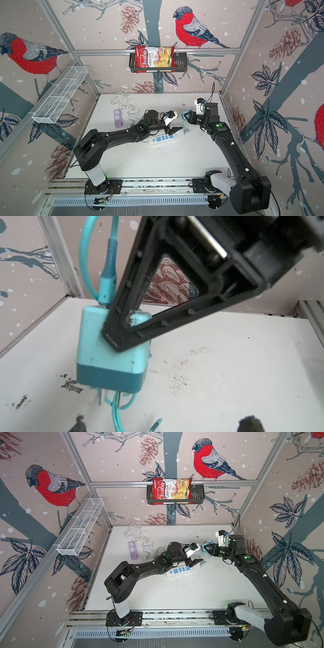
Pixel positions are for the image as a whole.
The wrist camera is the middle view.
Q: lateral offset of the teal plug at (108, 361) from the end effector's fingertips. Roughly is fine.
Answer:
That's 3 cm to the left.
